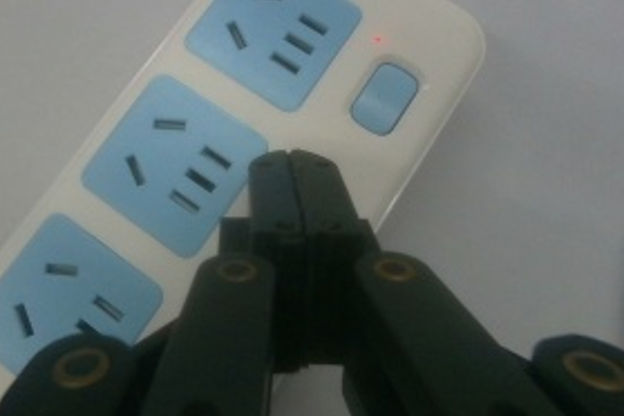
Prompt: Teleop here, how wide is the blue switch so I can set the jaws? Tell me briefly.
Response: Maybe 1 cm.

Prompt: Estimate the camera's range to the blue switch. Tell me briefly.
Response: Roughly 12 cm.

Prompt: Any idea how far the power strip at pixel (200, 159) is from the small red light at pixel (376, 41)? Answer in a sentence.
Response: My estimate is 5 cm.

